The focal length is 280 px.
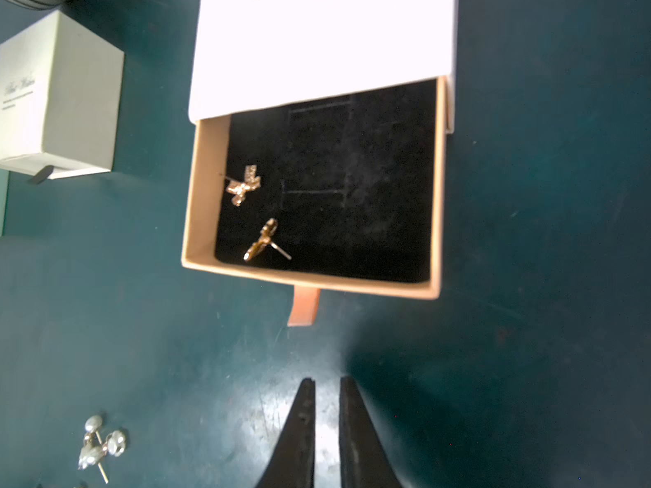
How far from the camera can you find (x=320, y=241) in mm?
101

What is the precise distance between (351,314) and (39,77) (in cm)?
22.1

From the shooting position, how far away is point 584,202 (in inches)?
3.53

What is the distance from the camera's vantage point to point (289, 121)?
0.361ft

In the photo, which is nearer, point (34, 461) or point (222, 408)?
point (222, 408)

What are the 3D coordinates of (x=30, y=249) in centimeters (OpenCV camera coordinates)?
(-24.7, 0.5, 22.2)

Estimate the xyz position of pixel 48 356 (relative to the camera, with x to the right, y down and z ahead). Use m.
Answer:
(-0.206, 0.078, 0.198)

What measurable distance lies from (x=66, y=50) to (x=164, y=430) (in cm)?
21.4

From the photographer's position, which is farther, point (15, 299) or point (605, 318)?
point (15, 299)

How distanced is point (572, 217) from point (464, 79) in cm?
5.8

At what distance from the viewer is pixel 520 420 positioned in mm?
91

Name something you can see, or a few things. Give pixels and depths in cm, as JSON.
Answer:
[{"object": "white sleeve", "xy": [325, 51], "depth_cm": 8.6}, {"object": "drawer", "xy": [192, 218], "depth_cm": 10.6}]

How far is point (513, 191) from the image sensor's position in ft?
0.32

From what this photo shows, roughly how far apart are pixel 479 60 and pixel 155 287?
0.618 ft

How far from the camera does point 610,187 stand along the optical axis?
3.45 inches

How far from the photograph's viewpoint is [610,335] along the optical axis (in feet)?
0.28

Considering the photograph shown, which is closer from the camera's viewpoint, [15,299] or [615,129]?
[615,129]

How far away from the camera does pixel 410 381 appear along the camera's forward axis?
0.10 m
